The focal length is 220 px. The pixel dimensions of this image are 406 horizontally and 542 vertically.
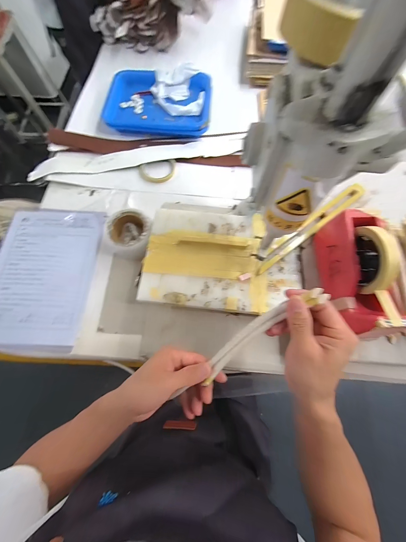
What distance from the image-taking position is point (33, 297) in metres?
0.451

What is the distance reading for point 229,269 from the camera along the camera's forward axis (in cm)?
42.2

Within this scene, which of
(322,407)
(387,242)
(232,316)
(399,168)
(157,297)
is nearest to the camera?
(322,407)

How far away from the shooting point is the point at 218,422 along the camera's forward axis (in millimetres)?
460

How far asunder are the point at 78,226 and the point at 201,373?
438 millimetres

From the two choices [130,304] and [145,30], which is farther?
[145,30]

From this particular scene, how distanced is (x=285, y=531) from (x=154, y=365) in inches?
9.32

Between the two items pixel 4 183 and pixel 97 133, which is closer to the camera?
pixel 97 133

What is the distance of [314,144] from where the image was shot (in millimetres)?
171

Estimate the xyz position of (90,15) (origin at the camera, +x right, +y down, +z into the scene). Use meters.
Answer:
(-0.345, -0.784, 0.671)

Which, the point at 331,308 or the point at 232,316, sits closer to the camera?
the point at 331,308

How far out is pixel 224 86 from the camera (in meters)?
0.733

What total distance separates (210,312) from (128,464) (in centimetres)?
26.0

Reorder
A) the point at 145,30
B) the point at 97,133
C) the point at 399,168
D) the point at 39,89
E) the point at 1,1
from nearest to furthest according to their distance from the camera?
the point at 399,168, the point at 97,133, the point at 145,30, the point at 1,1, the point at 39,89

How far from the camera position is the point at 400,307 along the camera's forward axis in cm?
34.5

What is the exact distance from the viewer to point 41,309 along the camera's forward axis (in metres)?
0.442

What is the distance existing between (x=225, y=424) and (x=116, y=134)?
29.55 inches

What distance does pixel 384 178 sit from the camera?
0.497 metres

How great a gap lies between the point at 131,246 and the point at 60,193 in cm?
25.3

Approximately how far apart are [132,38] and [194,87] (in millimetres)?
290

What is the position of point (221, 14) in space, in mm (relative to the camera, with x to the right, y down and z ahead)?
(60, -820, 701)

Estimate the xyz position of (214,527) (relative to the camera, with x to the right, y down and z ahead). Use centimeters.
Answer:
(1.2, 26.5, 22.6)

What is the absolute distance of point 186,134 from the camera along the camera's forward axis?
1.931ft
